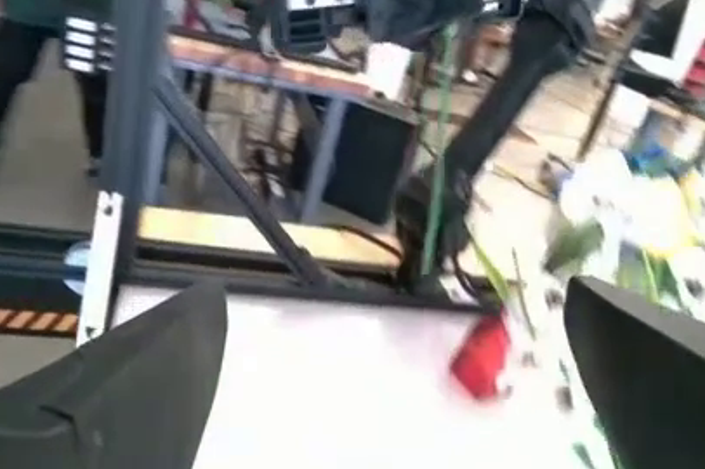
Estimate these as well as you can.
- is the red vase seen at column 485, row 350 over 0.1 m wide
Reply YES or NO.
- NO
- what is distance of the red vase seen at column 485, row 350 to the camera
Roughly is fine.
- The distance from the camera to the red vase seen at column 485, row 350 is 61 cm.
